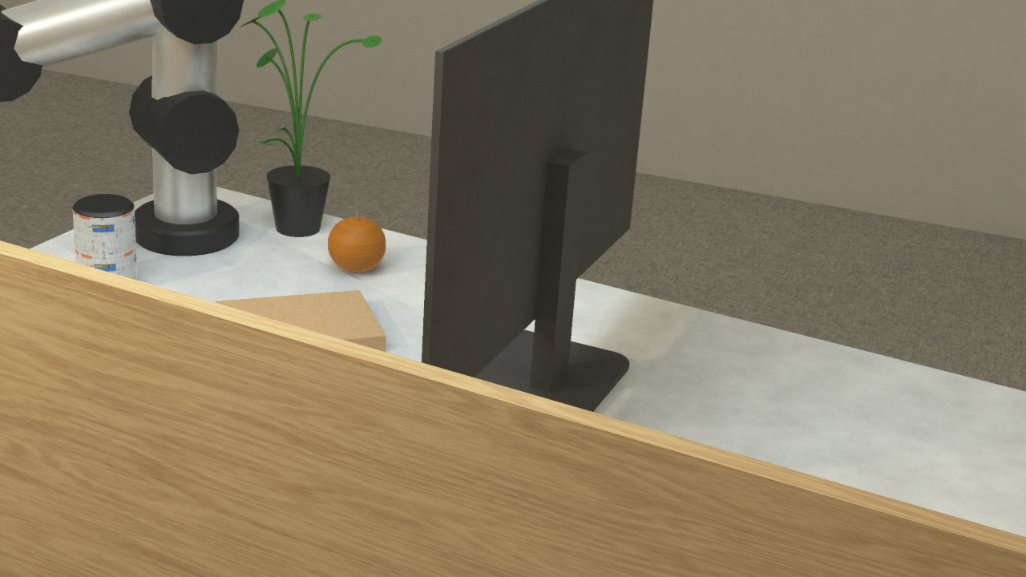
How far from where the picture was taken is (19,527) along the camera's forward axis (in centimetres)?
135.2

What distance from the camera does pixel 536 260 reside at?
1.653 m

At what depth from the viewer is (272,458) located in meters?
1.185

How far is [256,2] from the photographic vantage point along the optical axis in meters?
5.155

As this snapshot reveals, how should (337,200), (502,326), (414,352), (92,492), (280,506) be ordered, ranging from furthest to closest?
(337,200)
(414,352)
(502,326)
(92,492)
(280,506)

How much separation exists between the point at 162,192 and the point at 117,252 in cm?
16.9

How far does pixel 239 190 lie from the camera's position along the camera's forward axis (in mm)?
4547

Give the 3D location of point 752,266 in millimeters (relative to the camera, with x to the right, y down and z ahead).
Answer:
(672, -62, 4263)

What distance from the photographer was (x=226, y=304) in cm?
184.0

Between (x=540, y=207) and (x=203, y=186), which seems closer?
(x=540, y=207)

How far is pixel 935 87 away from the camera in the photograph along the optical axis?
4517mm

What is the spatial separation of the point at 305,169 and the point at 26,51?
1.330 ft

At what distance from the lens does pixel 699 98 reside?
476.8cm

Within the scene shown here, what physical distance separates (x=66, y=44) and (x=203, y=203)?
0.269 meters

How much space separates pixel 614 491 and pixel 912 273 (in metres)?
3.414

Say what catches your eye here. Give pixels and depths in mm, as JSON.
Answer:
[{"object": "can", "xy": [106, 234], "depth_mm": 1857}]

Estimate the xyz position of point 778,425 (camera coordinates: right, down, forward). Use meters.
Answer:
(0.297, 0.153, 1.698)

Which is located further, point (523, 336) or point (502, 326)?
point (523, 336)
